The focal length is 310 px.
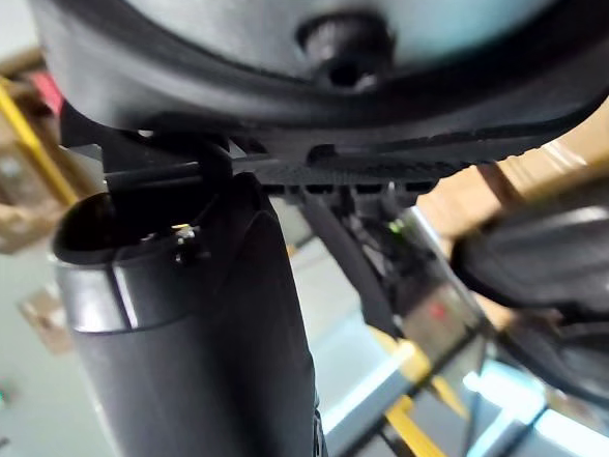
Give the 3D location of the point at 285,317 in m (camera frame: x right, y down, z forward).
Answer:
(-0.005, 0.023, 0.079)

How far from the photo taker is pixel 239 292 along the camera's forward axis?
6.4 cm

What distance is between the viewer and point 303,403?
8.7 centimetres

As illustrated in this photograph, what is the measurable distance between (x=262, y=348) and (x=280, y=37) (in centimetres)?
6.0

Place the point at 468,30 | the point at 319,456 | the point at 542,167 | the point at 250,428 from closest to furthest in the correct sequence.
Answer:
the point at 468,30
the point at 250,428
the point at 319,456
the point at 542,167

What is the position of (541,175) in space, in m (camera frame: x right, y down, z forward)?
(0.231, -0.052, 0.298)

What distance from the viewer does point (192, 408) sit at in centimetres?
6.0

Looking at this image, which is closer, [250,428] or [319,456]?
[250,428]

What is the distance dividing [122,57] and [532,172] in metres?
0.36

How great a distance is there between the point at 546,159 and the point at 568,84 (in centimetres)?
29.7

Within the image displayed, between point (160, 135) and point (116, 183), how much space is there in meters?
0.01

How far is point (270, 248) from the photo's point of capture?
0.08m

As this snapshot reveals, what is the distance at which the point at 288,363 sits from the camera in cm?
8.0

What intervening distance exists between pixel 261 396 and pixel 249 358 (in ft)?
0.04

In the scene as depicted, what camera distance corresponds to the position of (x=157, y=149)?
0.06 metres

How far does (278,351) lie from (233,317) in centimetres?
1.9

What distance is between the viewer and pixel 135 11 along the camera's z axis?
4.6cm

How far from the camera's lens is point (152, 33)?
0.05 metres

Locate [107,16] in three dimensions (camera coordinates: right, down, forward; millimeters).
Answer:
(-28, -31, 46)

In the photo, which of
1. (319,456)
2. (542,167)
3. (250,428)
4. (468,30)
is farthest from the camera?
(542,167)

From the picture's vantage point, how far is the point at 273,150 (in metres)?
0.07

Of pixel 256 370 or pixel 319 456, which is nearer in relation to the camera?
pixel 256 370

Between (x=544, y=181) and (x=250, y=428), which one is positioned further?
(x=544, y=181)
